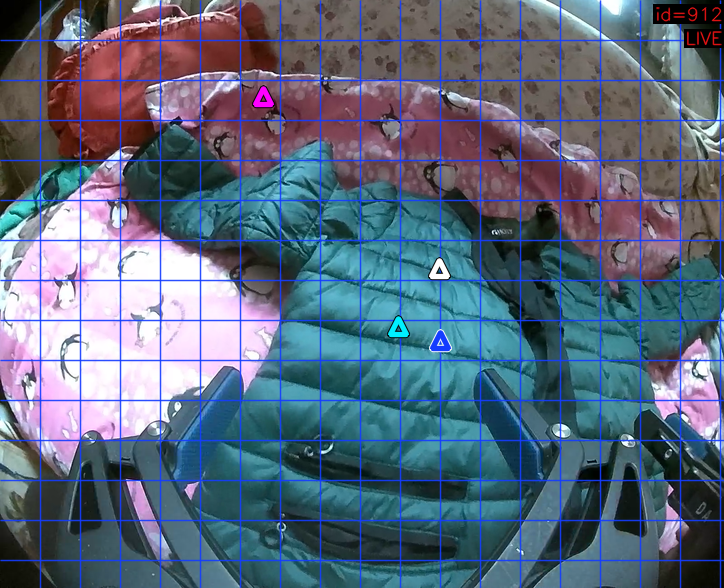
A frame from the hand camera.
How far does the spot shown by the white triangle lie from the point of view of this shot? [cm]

27.1

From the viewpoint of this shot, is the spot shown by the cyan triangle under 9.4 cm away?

no

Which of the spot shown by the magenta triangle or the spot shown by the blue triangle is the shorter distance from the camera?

spot shown by the blue triangle

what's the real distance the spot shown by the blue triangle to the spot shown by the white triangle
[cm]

9.4

